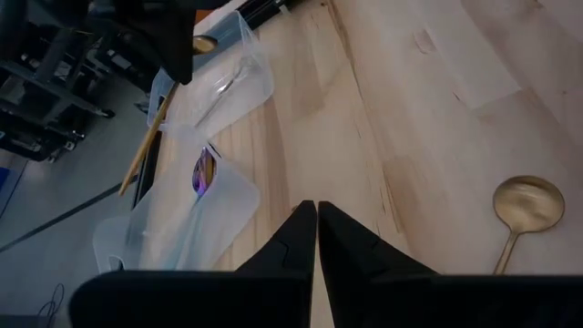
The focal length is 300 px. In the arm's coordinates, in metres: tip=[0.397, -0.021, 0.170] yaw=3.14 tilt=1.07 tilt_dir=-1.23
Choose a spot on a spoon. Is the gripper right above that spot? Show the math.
Spoon: at (529, 201)
Going straight down, the gripper lands at: (426, 300)
Offset right in the picture ≈ 0.088 m
Offset up in the picture ≈ 0.050 m
Picture right, in the arm's axes = (cos(yaw), sin(yaw)) = (cos(3.14), sin(3.14)) = (-1.000, 0.002)
Picture up, in the arm's axes = (-sin(yaw), cos(yaw)) = (-0.002, -1.000)
Move = offset right × picture right + offset up × picture up = 0.088 × (-1.000, 0.002) + 0.050 × (-0.002, -1.000) = (-0.088, -0.050) m
Target = tip + move = (0.397, -0.021) + (-0.088, -0.050) = (0.309, -0.071) m
Length of the move = √((-0.088)² + (-0.050)²) = 0.101 m
Lined up (within 0.02 m)? 0.101 ≥ 0.02, so no
